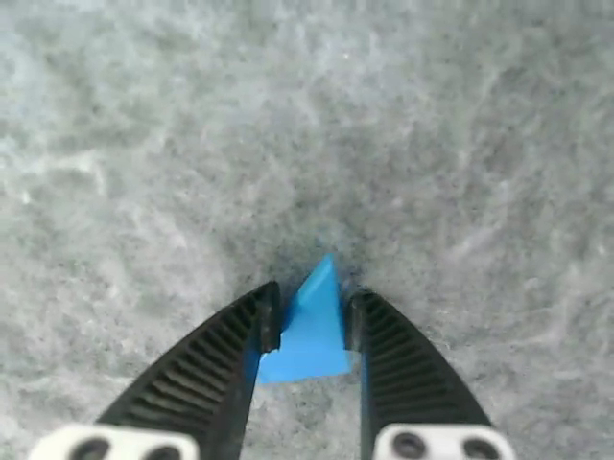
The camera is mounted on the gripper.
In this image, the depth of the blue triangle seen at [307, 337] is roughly 12 cm.
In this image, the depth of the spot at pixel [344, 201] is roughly 11 cm.
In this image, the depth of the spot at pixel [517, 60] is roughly 10 cm.
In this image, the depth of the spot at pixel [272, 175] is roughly 11 cm.
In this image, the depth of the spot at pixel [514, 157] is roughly 10 cm.
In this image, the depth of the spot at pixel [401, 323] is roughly 11 cm.
